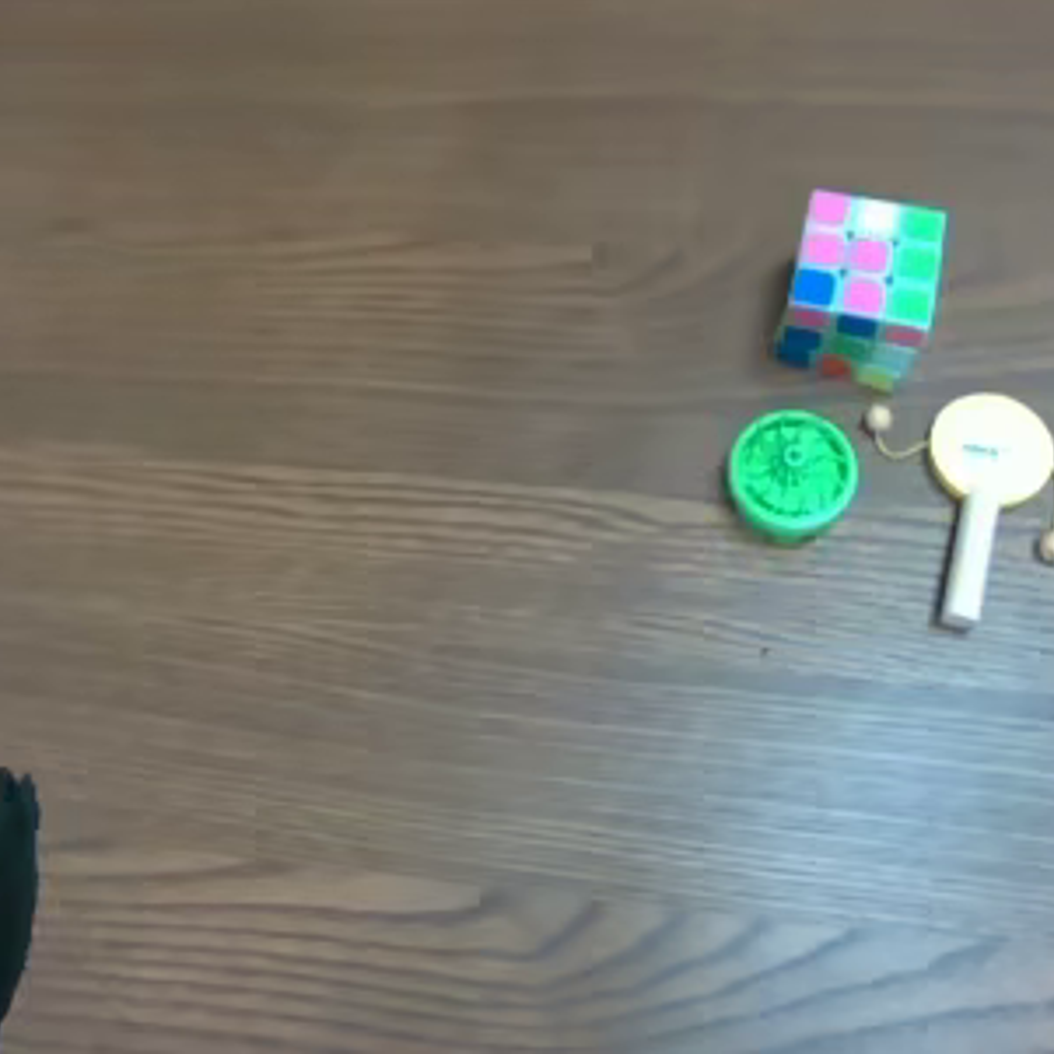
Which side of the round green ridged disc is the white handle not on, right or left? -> left
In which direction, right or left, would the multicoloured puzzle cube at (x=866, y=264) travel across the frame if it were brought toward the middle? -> left
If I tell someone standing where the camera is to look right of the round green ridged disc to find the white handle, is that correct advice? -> yes
